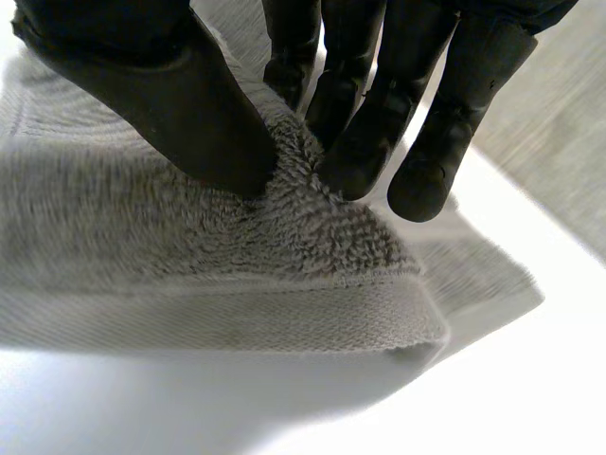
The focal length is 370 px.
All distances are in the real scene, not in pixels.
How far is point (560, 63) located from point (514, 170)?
0.170 m

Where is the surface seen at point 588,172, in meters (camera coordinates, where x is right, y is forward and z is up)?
(0.431, 0.552, 0.078)

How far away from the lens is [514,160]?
0.622 meters

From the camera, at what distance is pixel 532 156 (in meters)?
0.604

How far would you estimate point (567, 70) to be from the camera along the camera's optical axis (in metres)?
0.565

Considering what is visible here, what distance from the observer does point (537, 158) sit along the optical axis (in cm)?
59.8

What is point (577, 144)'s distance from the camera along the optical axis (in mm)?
560

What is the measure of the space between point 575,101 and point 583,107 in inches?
0.59

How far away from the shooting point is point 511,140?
62.5 centimetres

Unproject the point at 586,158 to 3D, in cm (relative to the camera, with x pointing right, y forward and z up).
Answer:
(43.0, 55.3, 9.8)

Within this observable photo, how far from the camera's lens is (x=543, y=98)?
0.590 meters

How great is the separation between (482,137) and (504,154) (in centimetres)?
4.9

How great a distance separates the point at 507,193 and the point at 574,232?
12.1cm

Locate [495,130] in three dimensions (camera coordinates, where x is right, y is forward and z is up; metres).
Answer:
(0.340, 0.643, 0.163)

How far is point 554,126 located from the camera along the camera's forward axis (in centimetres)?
58.0

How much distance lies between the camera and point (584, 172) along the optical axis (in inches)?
21.86
